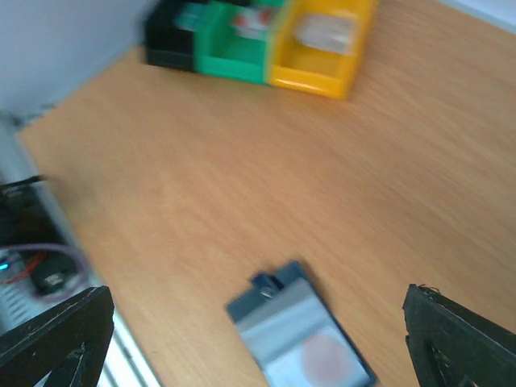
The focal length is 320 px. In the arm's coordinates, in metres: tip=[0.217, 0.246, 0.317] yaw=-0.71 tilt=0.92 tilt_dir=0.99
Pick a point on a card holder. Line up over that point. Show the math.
Card holder: at (298, 344)
Spot straight below the gripper: (302, 335)
Error right in the picture ≈ -0.004 m
Error up in the picture ≈ -0.009 m
Picture right, in the arm's axes = (cos(yaw), sin(yaw)) = (cos(-0.71), sin(-0.71)) = (0.758, -0.652)
Picture up, in the arm's axes = (-sin(yaw), cos(yaw)) = (0.652, 0.758)
Move = error right × picture right + error up × picture up = -0.004 × (0.758, -0.652) + (-0.009) × (0.652, 0.758) = (-0.009, -0.004) m
Goal = tip + move = (0.217, 0.246) + (-0.009, -0.004) = (0.208, 0.242) m
Distance to move = √((-0.009)² + (-0.004)²) = 0.010 m
Already lined up (within 0.02 m)? 0.010 < 0.02, so yes
